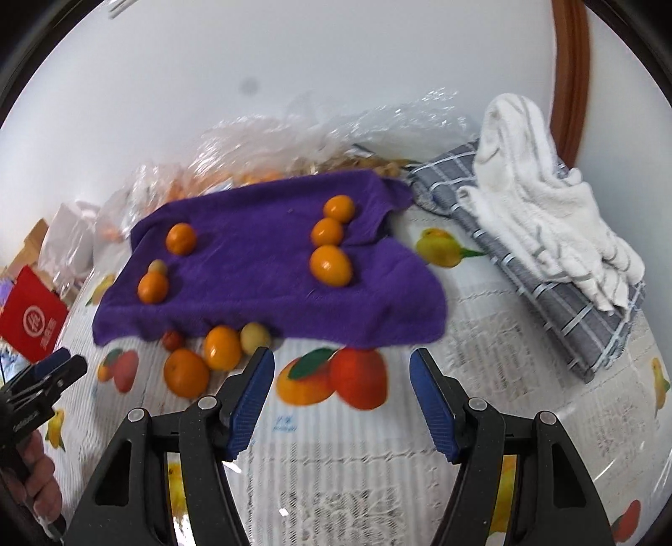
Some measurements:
How far does the spot at column 395, row 323 lie from the point of view of this shot? Use centimetres. Use a full sentence. The depth of the spot at column 395, row 323 is 18.5 centimetres.
Work out how far the spot at column 387, row 436 is from the spot at column 298, row 467. Use centimetres. Use a full sentence. From the spot at column 387, row 436 to the spot at column 298, row 467 it is 6.3 centimetres.
Is it the case that the spot at column 405, row 100 is closer to the camera than the spot at column 524, row 257? Write 1 for yes and 0 for no. 0
Is the spot at column 387, row 436 nearer than 6.9 centimetres to the camera or not? Write 1 for yes and 0 for no. 0
Estimate how far from the lens the spot at column 378, row 273 is. Use centimetres. Use a full sentence. The spot at column 378, row 273 is at a depth of 20.7 centimetres.
Which is further into the scene, the spot at column 298, row 467 or the spot at column 490, row 198? Use a full sentence. As for the spot at column 298, row 467 and the spot at column 490, row 198, the farther away is the spot at column 490, row 198.
Distance from the spot at column 395, row 323 to the spot at column 378, row 273? Use centimetres. Use a full sentence. The spot at column 395, row 323 lies at a distance from the spot at column 378, row 273 of about 4.4 centimetres.
